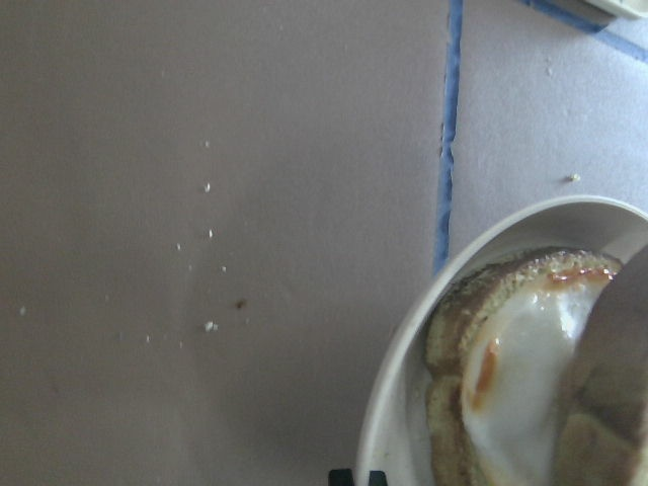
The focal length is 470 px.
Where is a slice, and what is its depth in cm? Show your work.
Position in the image: (507, 324)
Edge pixels: (427, 340), (558, 382)
Size in pixels = sqrt((558 - 427)^2 + (382 - 340)^2) = 138 px
Physical size: about 4.7 cm
Depth = focal length * physical size / size in pixels = 470 * 4.7 / 138 = 16.0 cm
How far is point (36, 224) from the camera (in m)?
0.172
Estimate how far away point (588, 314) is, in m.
0.167
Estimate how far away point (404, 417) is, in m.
0.168
